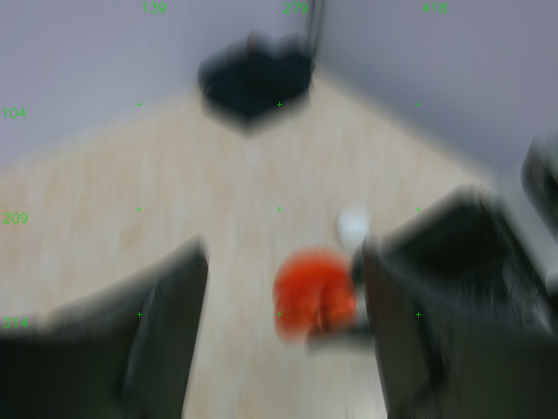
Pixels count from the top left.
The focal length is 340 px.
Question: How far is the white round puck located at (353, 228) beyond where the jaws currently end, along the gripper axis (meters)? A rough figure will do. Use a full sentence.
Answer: Ignoring sideways offset, the white round puck located at (353, 228) is ahead of the fingertips along the approach axis by 0.22 m.

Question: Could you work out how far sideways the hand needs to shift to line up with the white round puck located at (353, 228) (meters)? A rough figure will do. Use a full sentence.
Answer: Relative to the jaws, the side-to-side position of the white round puck located at (353, 228) is 0.10 m right.

